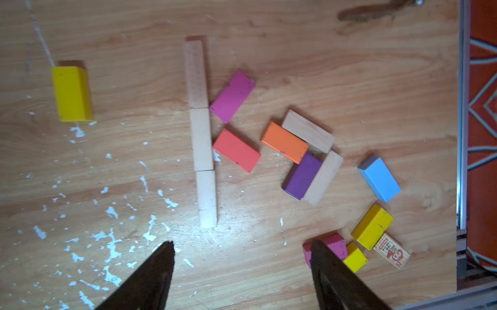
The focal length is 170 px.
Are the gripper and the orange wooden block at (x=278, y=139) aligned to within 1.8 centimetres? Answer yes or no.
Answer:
no
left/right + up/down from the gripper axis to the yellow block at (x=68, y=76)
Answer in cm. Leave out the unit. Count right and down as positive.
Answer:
[-21.0, -7.0]
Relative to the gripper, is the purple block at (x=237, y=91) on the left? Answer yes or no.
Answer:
yes
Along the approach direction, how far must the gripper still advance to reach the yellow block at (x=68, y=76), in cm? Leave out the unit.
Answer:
15.6
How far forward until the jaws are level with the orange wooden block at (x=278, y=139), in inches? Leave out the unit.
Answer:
6.1
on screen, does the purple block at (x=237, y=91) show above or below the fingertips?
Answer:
above
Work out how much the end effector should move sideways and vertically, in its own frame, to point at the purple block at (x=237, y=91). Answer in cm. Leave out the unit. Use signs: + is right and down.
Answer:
[-1.0, -5.3]
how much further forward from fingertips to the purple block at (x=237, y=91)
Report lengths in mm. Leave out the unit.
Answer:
169
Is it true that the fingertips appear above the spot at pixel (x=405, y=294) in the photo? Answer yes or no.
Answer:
yes
